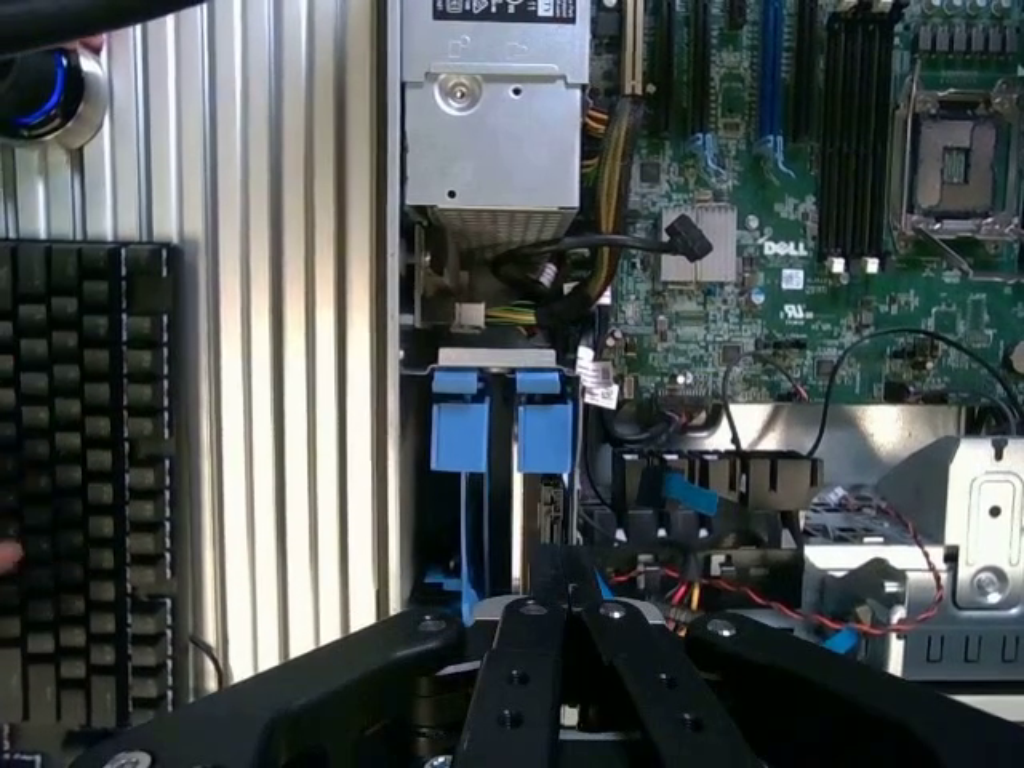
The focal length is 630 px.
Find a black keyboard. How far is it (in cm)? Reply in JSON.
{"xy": [90, 479], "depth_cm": 36.7}
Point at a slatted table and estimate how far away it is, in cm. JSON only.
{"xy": [271, 400], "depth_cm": 40.0}
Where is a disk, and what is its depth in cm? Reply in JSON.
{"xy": [479, 434], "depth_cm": 24.5}
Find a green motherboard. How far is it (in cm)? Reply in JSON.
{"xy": [770, 240], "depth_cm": 37.9}
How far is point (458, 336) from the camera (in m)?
0.298
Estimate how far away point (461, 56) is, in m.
0.221
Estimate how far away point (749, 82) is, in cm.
37.0
